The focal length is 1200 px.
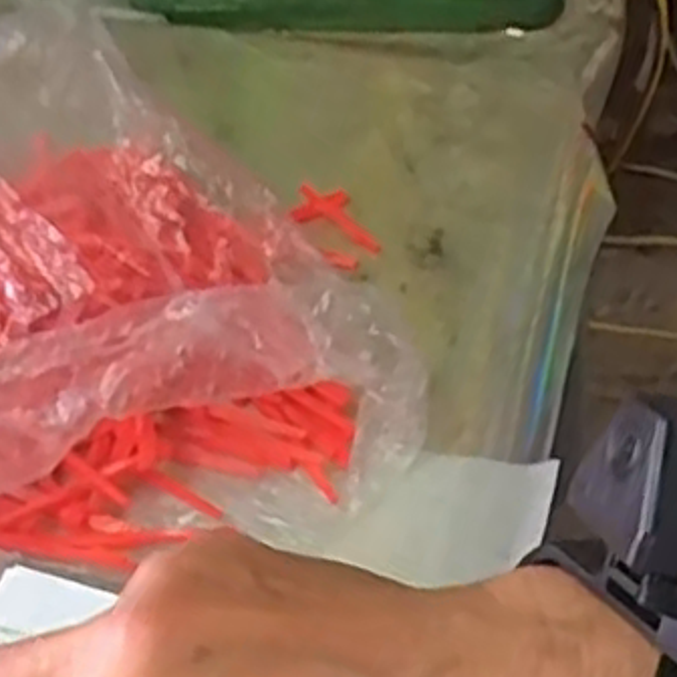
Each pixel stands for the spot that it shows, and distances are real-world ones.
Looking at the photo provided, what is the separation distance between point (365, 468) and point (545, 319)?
0.352ft

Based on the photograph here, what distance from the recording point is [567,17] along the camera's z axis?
24.97 inches

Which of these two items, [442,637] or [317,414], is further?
[317,414]

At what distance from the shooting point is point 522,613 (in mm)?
245

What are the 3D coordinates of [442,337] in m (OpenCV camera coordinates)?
(0.040, 0.000, 0.463)

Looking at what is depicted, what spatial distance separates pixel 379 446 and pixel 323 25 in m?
0.28

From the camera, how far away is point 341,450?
1.376ft

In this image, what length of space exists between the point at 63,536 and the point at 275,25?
32.3 centimetres

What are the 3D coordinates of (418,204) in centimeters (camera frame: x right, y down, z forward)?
(3.5, -5.6, 51.8)

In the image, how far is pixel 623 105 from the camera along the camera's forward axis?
132.9cm

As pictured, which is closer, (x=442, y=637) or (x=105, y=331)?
(x=442, y=637)

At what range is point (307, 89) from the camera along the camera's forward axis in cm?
57.1

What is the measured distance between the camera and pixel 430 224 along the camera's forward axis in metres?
0.51

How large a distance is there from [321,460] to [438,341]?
7.5 centimetres

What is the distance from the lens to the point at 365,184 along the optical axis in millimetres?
523

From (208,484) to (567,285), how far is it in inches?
6.79

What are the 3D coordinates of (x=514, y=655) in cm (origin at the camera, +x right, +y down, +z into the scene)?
(3.5, 6.4, 23.4)

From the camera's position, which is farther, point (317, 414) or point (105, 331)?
point (317, 414)

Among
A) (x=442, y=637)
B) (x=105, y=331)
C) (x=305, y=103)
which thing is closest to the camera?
(x=442, y=637)

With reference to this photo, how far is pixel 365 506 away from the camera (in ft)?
1.34

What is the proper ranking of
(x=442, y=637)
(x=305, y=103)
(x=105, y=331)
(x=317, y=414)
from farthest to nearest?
(x=305, y=103), (x=317, y=414), (x=105, y=331), (x=442, y=637)

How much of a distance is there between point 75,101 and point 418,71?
0.662 feet

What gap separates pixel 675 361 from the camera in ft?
3.83
